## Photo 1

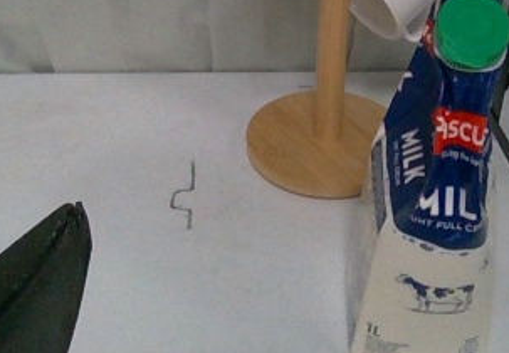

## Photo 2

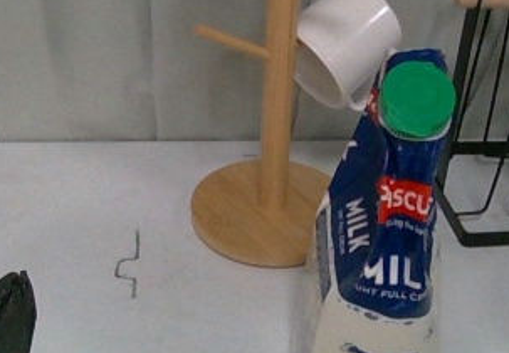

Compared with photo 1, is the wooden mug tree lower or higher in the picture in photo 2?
lower
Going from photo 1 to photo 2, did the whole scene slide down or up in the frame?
down
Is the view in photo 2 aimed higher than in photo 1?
yes
